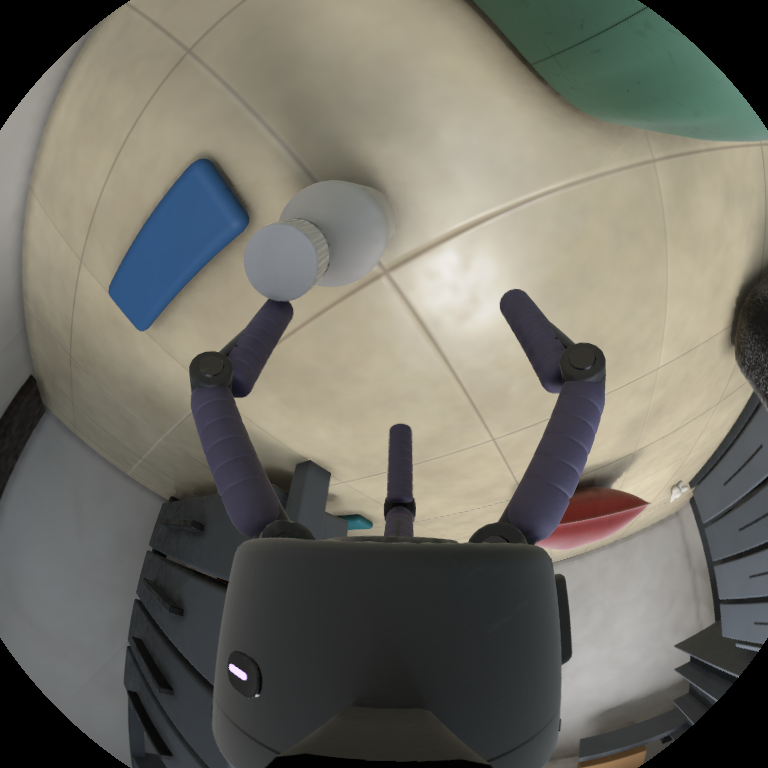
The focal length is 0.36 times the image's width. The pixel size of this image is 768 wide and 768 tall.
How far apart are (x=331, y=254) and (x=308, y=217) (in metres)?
0.027

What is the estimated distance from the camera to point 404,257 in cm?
26.2

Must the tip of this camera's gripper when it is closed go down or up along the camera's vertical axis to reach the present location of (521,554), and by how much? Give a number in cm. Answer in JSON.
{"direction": "down", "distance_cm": 4.2}

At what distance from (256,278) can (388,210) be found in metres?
0.126

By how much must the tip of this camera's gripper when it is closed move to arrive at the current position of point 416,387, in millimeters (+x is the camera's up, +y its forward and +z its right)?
(-19, 263, 40)

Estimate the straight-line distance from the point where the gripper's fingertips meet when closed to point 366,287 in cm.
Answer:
18.5

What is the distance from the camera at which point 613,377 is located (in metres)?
0.355

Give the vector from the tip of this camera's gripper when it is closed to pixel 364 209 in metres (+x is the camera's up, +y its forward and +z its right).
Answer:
(0.080, -0.001, -0.017)

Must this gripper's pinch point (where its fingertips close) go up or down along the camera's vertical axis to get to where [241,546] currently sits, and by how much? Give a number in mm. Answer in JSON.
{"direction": "down", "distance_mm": 47}

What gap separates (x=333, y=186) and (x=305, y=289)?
7.6 centimetres

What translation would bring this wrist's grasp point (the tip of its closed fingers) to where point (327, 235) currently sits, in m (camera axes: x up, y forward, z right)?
(0.053, -0.019, -0.032)

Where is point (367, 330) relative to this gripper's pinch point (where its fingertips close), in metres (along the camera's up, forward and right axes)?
(0.050, 0.199, -0.026)

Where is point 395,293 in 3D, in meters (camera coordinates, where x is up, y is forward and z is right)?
(0.099, 0.292, 0.013)

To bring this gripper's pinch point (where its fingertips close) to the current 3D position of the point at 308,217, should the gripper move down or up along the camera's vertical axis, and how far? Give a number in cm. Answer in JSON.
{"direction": "up", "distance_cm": 6.4}

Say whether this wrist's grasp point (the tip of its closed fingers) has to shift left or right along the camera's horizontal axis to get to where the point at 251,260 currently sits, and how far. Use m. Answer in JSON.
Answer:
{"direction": "left", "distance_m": 0.057}

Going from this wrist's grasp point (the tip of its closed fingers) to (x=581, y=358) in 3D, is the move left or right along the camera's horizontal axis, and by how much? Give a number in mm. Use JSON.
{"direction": "right", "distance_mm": 47}

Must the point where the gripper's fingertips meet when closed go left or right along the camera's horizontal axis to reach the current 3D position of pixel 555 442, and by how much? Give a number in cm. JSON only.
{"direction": "right", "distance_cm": 3.4}

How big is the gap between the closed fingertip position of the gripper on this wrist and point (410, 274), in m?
0.179

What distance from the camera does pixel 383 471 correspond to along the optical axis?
1.897 feet

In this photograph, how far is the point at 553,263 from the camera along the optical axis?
0.246 metres
